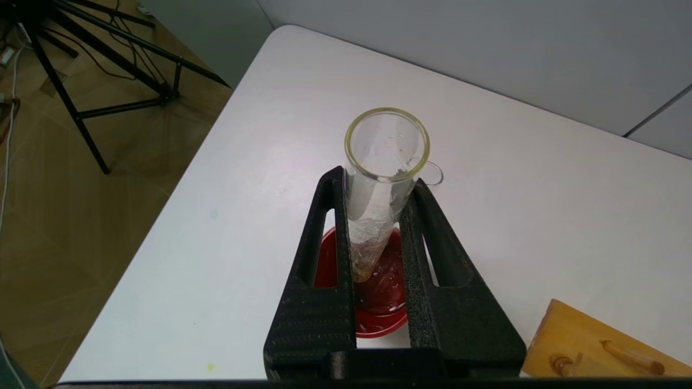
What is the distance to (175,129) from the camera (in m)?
1.419

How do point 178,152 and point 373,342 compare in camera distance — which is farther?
point 178,152

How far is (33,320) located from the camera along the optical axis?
1347 millimetres

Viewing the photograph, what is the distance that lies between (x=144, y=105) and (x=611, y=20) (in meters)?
1.535

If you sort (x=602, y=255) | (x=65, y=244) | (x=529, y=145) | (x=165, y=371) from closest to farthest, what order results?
(x=602, y=255) < (x=529, y=145) < (x=165, y=371) < (x=65, y=244)

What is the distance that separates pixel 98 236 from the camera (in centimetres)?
137.1

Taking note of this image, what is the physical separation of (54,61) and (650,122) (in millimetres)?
2315

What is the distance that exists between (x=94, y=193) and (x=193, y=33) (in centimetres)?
108.3

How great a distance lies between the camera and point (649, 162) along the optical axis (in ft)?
0.991

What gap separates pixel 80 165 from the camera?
1.499 meters

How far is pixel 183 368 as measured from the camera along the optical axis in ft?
1.162

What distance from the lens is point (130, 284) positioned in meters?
0.394

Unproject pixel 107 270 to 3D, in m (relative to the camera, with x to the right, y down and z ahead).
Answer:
(-0.894, 0.301, 1.317)

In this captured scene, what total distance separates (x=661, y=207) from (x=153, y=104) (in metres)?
1.580

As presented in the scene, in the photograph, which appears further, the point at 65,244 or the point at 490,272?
the point at 65,244

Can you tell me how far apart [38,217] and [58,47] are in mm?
835

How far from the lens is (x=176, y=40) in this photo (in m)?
1.567

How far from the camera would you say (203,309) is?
0.365 metres

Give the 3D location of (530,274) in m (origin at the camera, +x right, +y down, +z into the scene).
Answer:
(0.164, 0.072, 0.303)

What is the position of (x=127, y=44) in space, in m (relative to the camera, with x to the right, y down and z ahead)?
(-0.970, -0.666, 1.560)

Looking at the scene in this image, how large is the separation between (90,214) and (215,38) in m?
1.157

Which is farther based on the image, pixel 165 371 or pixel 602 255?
pixel 165 371

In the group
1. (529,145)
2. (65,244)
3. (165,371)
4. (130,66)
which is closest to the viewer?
(529,145)
